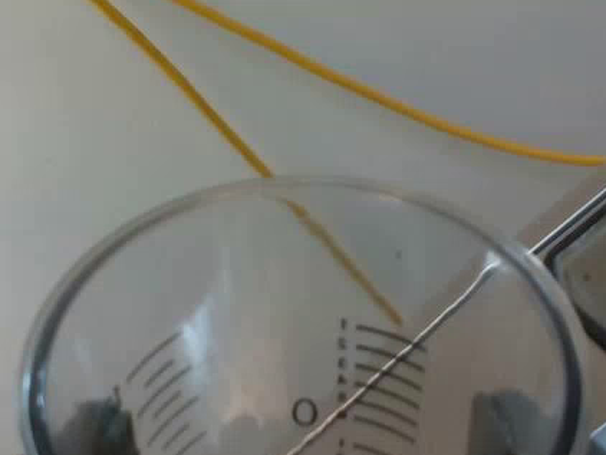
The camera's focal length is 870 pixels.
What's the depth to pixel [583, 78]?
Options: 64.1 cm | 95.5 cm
95.5 cm
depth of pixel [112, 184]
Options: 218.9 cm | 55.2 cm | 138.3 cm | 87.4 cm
87.4 cm
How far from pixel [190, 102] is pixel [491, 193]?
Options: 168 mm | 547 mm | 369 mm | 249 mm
369 mm
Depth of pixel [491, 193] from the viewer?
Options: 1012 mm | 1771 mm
1012 mm
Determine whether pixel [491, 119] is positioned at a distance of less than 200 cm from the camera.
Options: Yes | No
Yes
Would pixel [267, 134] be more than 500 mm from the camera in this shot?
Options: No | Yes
Yes
